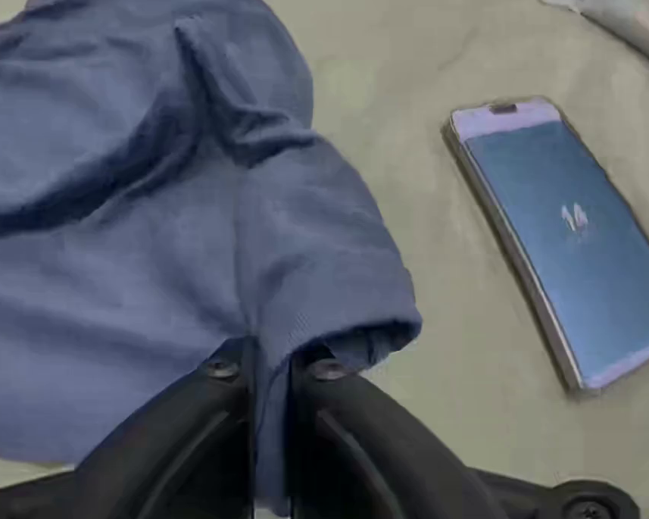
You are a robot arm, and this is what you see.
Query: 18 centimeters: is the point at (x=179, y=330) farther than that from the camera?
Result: no
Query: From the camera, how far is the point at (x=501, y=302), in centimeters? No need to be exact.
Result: 17 centimeters
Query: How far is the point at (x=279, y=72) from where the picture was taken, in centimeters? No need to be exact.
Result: 21 centimeters
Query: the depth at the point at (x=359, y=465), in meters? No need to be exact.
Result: 0.08 meters
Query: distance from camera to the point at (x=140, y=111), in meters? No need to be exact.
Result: 0.18 meters
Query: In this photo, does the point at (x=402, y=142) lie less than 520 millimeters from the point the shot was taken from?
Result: yes
